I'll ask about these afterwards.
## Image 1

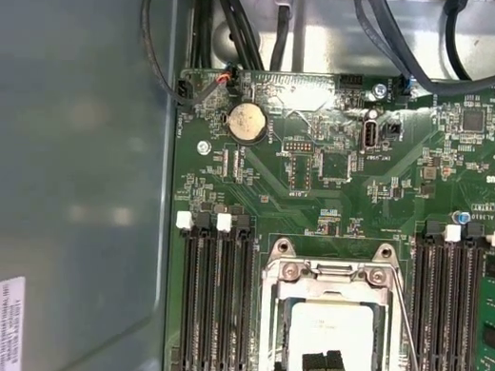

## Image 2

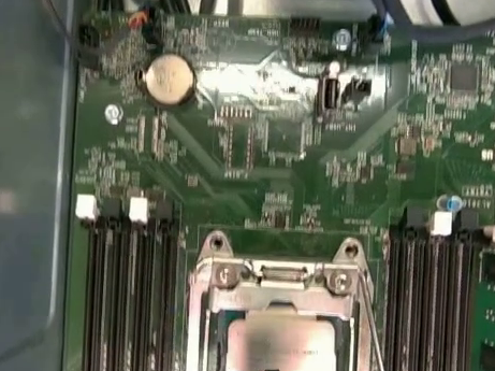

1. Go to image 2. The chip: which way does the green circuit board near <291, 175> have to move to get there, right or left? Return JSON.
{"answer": "right"}
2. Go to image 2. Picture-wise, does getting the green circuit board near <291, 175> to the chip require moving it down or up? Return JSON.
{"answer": "up"}
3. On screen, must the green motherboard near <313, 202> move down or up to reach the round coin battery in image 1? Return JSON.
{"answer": "up"}
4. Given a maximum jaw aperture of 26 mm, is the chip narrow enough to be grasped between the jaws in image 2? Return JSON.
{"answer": true}
